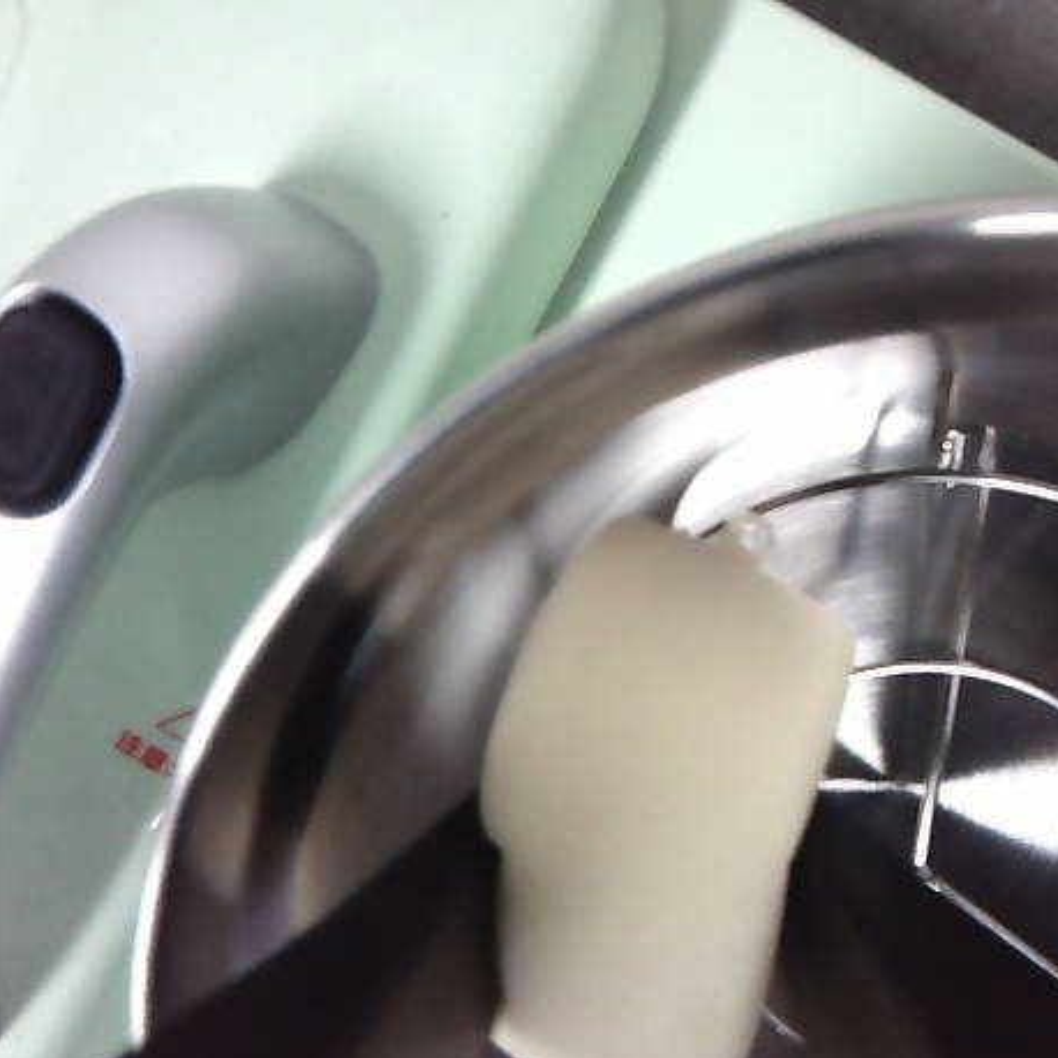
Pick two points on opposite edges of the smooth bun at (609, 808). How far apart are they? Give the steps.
Physical size: about 3.1 cm
Opposite edges: (482, 774), (790, 857)
Size in the image = sqrt((790 - 482)^2 + (857 - 774)^2) = 319 px
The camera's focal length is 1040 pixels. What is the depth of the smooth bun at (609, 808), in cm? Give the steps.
Distance from the camera = focal length * physical size / size in the image = 1040 * 3.1 / 319 = 10.1 cm
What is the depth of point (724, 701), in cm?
10.2
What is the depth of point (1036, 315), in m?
0.092
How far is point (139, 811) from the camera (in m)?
0.152
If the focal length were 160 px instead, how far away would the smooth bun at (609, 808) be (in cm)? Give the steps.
Distance from the camera = focal length * physical size / size in the image = 160 * 3.1 / 319 = 1.6 cm
